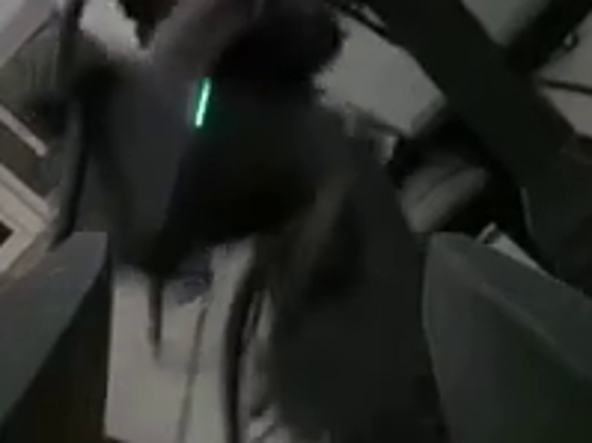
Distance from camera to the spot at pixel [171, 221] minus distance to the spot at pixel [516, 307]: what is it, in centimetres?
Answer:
19.4 cm.
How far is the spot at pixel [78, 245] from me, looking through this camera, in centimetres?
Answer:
10.1 cm.
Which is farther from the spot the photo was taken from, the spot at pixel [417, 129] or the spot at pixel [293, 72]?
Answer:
The spot at pixel [417, 129].
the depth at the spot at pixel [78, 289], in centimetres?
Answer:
8.9 cm.
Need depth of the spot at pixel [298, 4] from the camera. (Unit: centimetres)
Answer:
34.6 cm.
